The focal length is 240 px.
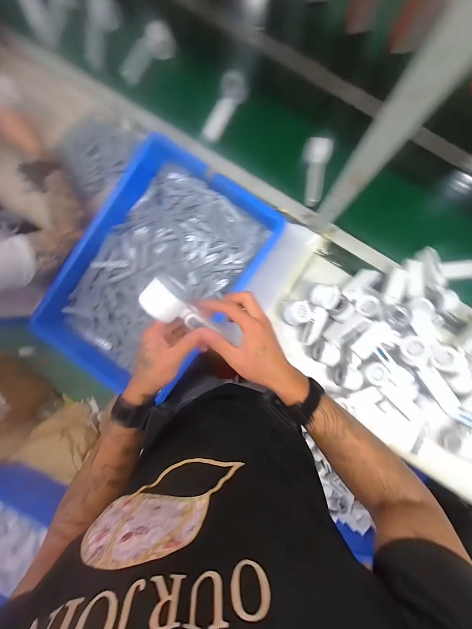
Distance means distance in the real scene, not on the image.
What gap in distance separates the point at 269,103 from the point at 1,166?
2.691ft

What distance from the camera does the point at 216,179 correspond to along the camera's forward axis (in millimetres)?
596

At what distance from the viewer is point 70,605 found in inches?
6.92

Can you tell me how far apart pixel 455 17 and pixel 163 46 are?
0.754m

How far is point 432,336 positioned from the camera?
0.565m

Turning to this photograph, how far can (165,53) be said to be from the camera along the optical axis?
0.654 metres

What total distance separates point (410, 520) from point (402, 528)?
1.2cm

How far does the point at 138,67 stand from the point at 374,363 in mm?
997

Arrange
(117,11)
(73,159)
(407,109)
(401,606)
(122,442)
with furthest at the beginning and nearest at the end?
1. (117,11)
2. (73,159)
3. (122,442)
4. (407,109)
5. (401,606)

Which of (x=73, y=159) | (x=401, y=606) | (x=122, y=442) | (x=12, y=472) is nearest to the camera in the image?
(x=401, y=606)

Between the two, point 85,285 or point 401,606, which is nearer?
point 401,606

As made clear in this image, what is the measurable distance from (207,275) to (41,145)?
1.706 ft

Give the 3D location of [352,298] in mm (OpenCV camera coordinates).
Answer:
(302, -41, 619)

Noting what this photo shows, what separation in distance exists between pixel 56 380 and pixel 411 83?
1581 mm

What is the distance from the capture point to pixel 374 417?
2.124 ft

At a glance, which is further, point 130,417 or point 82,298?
point 82,298

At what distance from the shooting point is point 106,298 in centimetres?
63.3

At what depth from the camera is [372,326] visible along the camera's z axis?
0.571m

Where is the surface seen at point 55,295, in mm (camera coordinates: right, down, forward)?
(-463, -48, 613)

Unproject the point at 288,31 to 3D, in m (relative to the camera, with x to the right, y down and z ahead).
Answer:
(0.150, -0.818, 0.690)

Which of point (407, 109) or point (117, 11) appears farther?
point (117, 11)

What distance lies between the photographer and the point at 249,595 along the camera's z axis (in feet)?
0.544

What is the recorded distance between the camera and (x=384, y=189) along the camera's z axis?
71.6 centimetres
